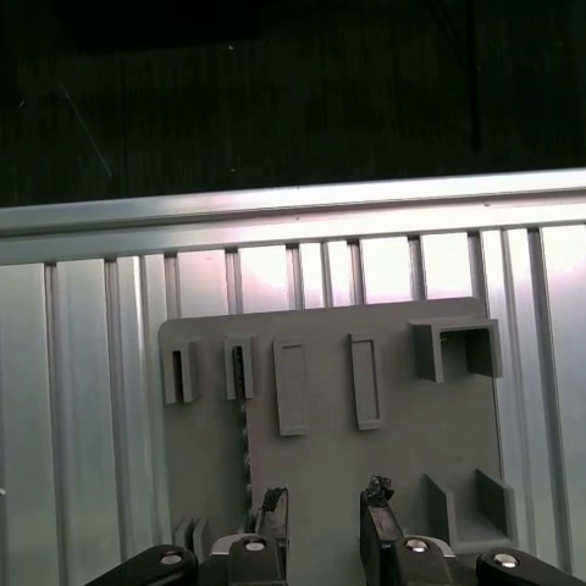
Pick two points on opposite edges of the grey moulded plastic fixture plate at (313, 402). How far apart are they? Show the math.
Actual span ≈ 20.6 cm
Edge pixels: (169, 458), (497, 434)
Apparent span = √((497 − 169)² + (458 − 434)²) = 329 px
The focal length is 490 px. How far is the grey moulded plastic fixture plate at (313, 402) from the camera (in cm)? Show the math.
Distance from the camera = focal length × actual span / apparent span = 490 × 20.6 / 329 = 30.7 cm
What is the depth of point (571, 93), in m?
1.139
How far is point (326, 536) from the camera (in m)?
0.300
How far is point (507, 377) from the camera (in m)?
0.311
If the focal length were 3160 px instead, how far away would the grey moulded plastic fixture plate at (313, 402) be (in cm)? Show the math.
Distance from the camera = focal length × actual span / apparent span = 3160 × 20.6 / 329 = 197.9 cm
